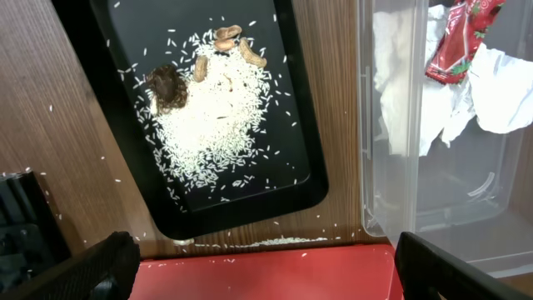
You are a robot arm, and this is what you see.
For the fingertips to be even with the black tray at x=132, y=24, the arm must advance 8.4 in.
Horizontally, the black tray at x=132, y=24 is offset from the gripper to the left.
